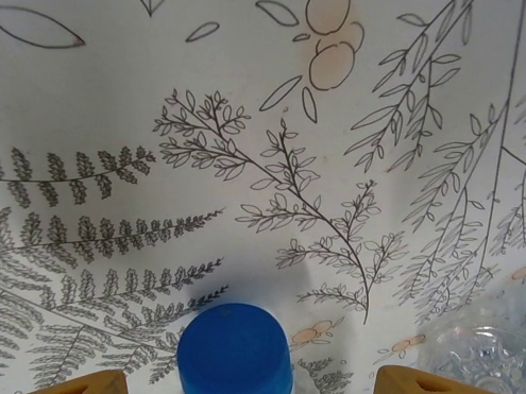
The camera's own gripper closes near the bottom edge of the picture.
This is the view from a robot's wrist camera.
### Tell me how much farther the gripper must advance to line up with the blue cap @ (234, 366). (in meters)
0.011

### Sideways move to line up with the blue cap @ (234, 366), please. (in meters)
left by 0.004

